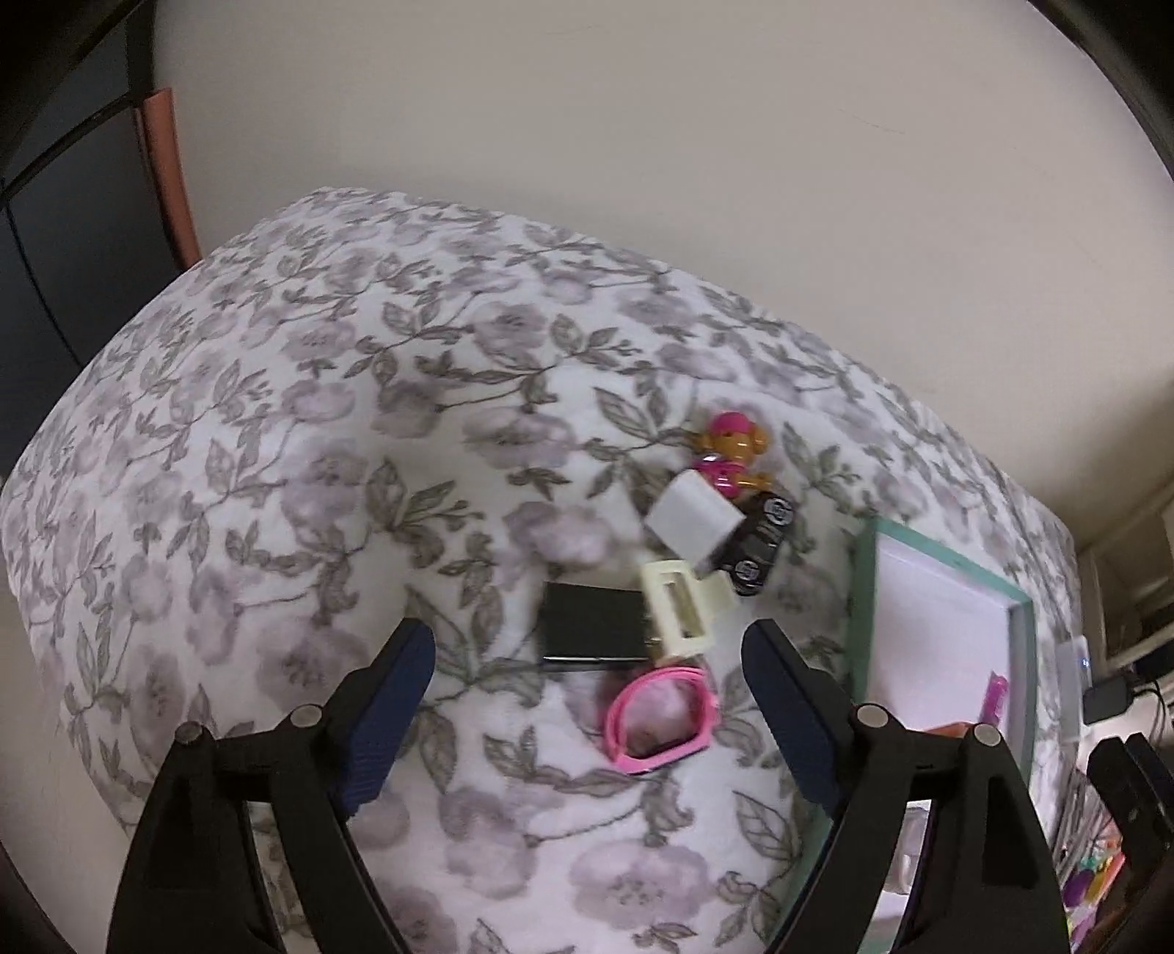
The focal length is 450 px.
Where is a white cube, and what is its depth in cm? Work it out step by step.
Location: (690, 525)
Edge pixels: (663, 492), (720, 544)
Apparent span = √((720 - 663)² + (544 - 492)²) = 77 px
Physical span ≈ 4.3 cm
Distance = focal length · physical span / apparent span = 450 · 4.3 / 77 = 25.1 cm
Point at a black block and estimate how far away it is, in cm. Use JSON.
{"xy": [591, 624], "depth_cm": 21.2}
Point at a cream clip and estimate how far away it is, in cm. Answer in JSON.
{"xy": [682, 605], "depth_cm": 22.9}
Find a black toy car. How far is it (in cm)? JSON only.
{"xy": [759, 547], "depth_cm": 25.3}
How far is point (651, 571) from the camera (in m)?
0.229
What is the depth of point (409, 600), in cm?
23.1
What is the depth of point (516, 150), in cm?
40.4
